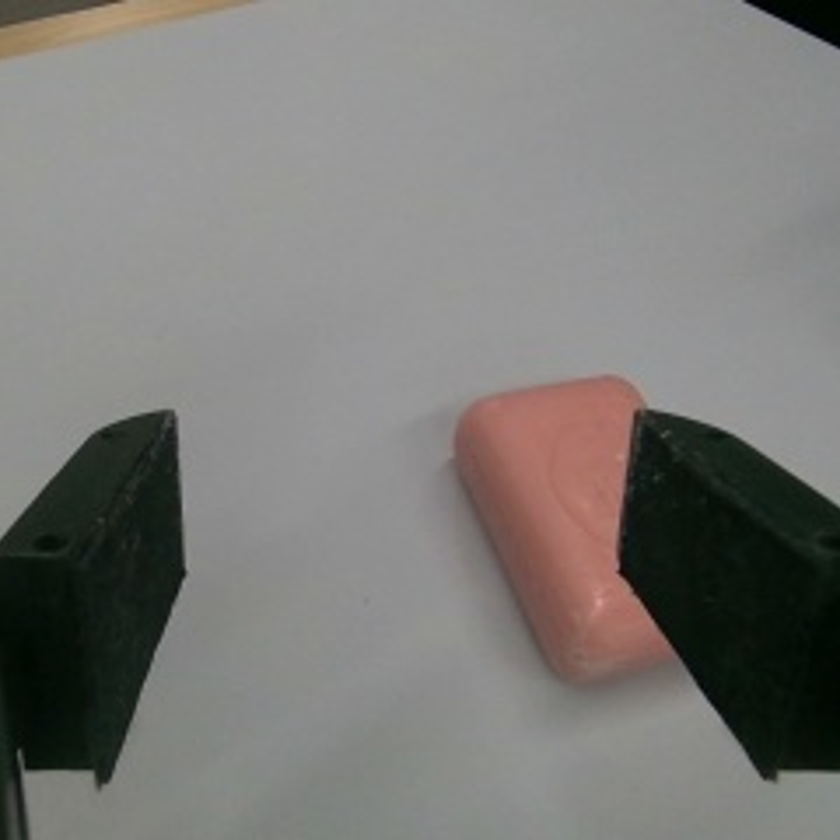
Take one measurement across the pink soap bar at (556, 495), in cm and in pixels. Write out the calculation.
Physical size ≈ 7.7 cm
Edge pixels: (544, 387), (577, 679)
Size in pixels = √((577 - 544)² + (679 - 387)²) = 294 px
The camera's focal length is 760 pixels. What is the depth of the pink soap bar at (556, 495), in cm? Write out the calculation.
Distance = focal length × physical size / size in pixels = 760 × 7.7 / 294 = 19.9 cm
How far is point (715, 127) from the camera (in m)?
0.356
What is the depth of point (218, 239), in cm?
28.4
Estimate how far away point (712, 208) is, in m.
0.317
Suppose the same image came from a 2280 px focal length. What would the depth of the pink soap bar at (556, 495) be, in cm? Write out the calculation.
Distance = focal length × physical size / size in pixels = 2280 × 7.7 / 294 = 59.7 cm
